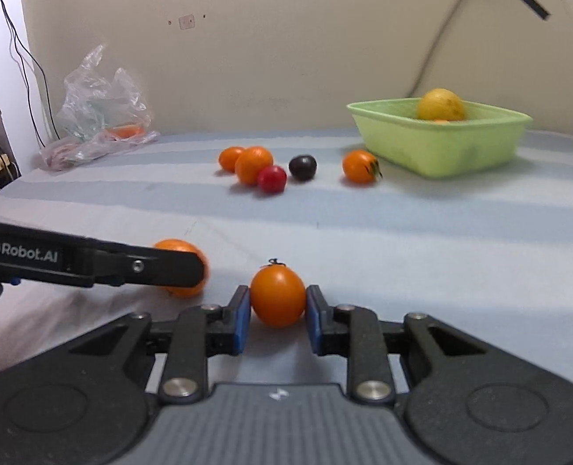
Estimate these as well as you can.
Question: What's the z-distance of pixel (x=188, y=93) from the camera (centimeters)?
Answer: 54.8 centimeters

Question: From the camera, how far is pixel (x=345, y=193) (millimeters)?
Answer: 270 millimeters

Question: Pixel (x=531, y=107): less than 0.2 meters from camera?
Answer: no

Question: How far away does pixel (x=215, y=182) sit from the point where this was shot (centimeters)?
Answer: 33.3 centimeters

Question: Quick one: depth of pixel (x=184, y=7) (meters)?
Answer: 0.453 meters

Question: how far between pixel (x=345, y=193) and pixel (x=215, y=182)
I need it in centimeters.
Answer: 14.0 centimeters

